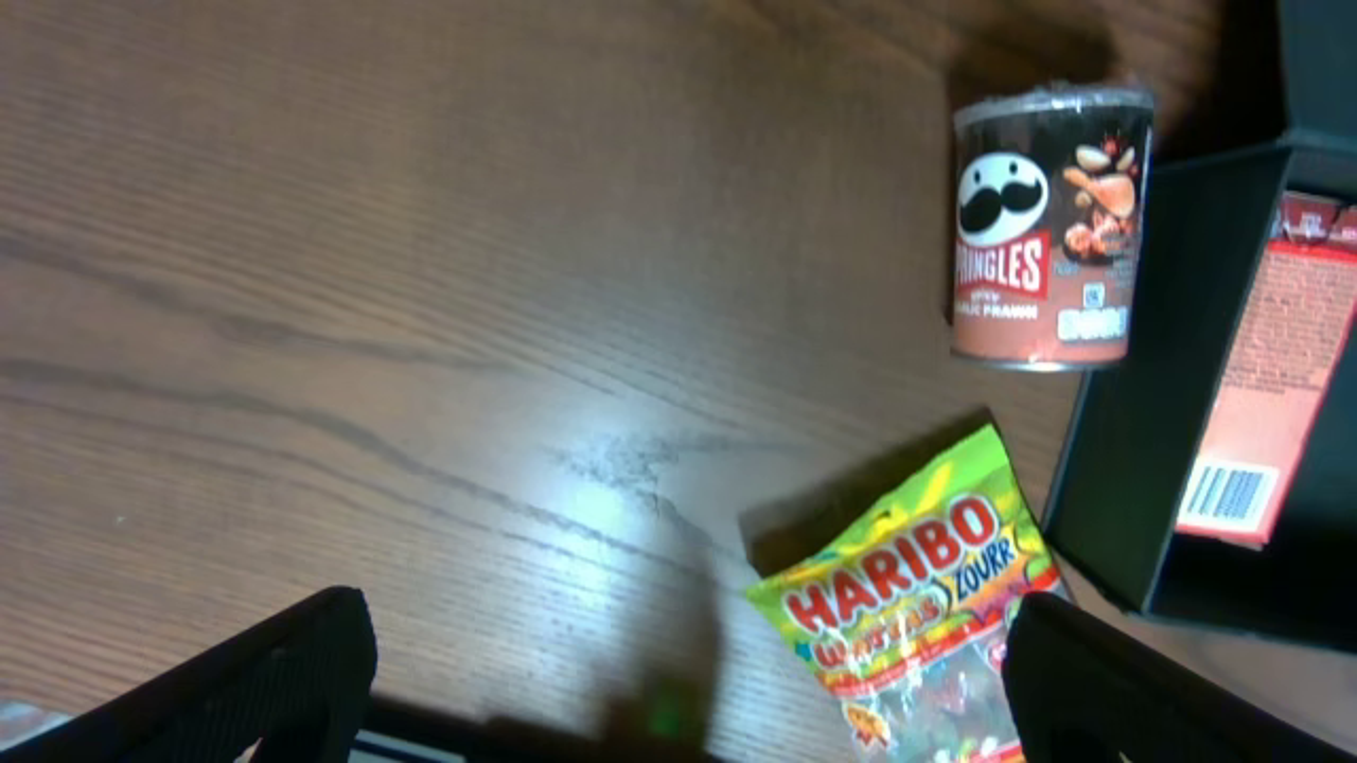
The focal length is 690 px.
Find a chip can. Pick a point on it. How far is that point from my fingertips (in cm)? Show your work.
Where the fingertips would meet: at (675, 626), depth: about 9.5 cm
Chip can: at (1052, 145), depth: about 24.7 cm
Forward = object depth - fingertip depth = 24.7 - 9.5 = 15.2 cm
Right of the fingertips: about 13.5 cm
Down from the fingertips: about -12.0 cm
Distance = sqrt(forward^2 + right^2 + down^2) = sqrt(15.2^2 + 13.5^2 + (-12.0)^2) = 23.6 cm
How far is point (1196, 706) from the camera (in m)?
0.06
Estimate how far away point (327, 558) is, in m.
0.36
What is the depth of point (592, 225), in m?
0.33
